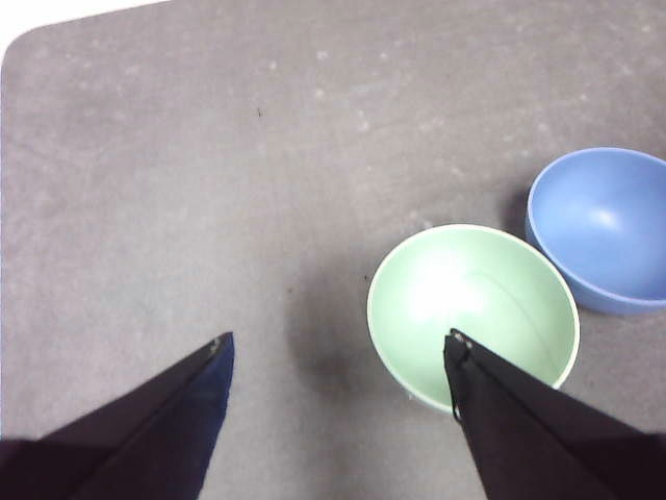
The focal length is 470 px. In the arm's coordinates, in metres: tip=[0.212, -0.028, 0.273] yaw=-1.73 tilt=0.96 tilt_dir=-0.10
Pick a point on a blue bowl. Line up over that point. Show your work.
Blue bowl: pixel (595, 221)
Where the gripper would land: (372, 488)
Error right in the picture ≈ 0.221 m
Error up in the picture ≈ 0.223 m
Picture right, in the arm's axes = (cos(yaw), sin(yaw)) = (cos(-1.73), sin(-1.73)) = (-0.159, -0.987)
Picture up, in the arm's axes = (-sin(yaw), cos(yaw)) = (0.987, -0.159)
Move = error right * picture right + error up * picture up = 0.221 * (-0.159, -0.987) + 0.223 * (0.987, -0.159) = (0.185, -0.254) m
Target = tip + move = (0.212, -0.028) + (0.185, -0.254) = (0.397, -0.282) m
Length of the move = sqrt(0.185^2 + (-0.254)^2) = 0.314 m
Lined up before the move (within 0.02 m)? 0.314 >= 0.02, so no
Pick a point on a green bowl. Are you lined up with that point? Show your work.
Green bowl: pixel (475, 280)
Where the gripper would land: (372, 488)
Error right in the picture ≈ 0.097 m
Error up in the picture ≈ 0.155 m
Picture right, in the arm's axes = (cos(yaw), sin(yaw)) = (cos(-1.73), sin(-1.73)) = (-0.159, -0.987)
Picture up, in the arm's axes = (-sin(yaw), cos(yaw)) = (0.987, -0.159)
Move = error right * picture right + error up * picture up = 0.097 * (-0.159, -0.987) + 0.155 * (0.987, -0.159) = (0.138, -0.120) m
Target = tip + move = (0.212, -0.028) + (0.138, -0.120) = (0.350, -0.148) m
Length of the move = sqrt(0.138^2 + (-0.120)^2) = 0.183 m
Lined up (within 0.02 m)? 0.183 >= 0.02, so no
